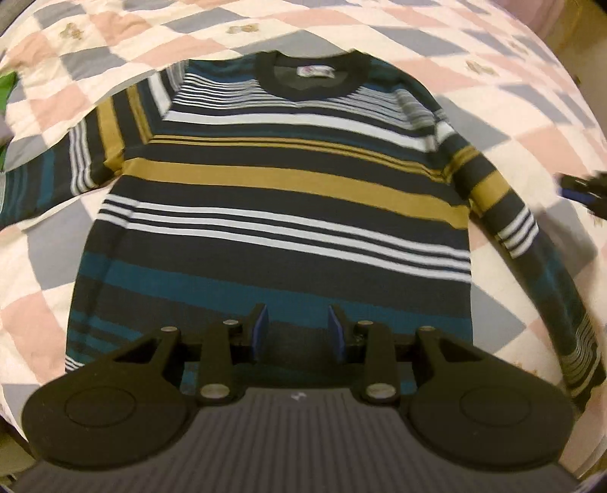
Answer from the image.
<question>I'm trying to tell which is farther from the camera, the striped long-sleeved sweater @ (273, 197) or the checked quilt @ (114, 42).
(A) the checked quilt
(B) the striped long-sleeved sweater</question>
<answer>(A) the checked quilt</answer>
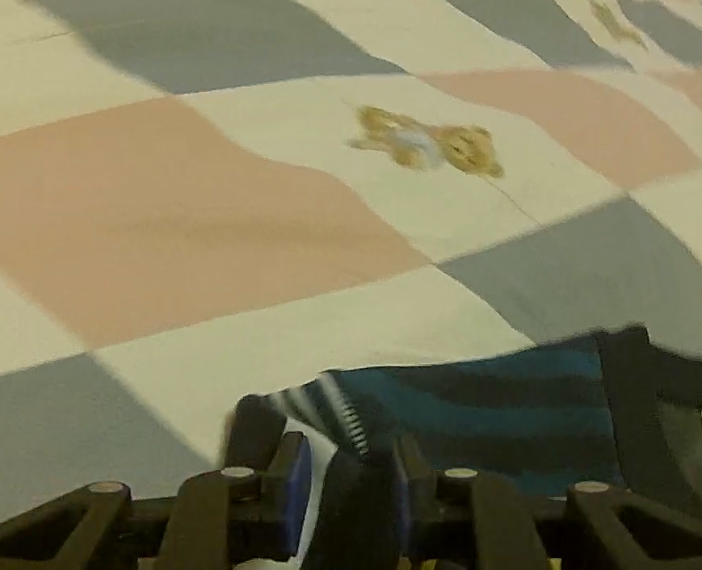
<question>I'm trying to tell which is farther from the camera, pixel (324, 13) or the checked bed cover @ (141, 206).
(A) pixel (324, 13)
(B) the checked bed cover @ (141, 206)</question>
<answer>(A) pixel (324, 13)</answer>
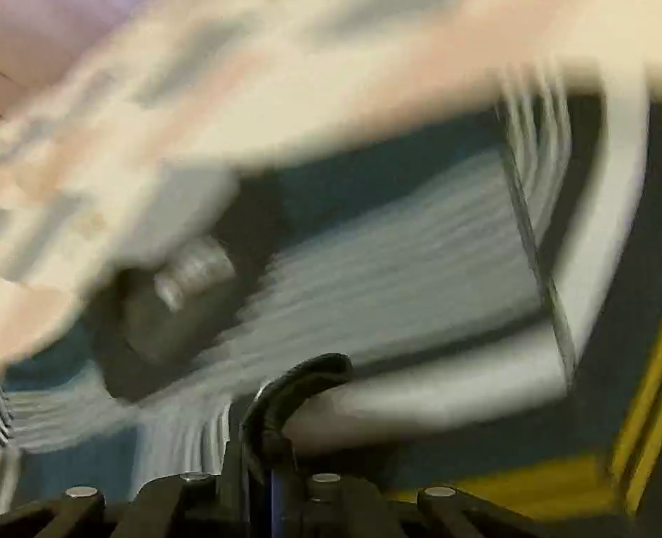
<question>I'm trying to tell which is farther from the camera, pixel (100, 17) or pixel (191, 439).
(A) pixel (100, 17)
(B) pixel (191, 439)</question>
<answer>(A) pixel (100, 17)</answer>
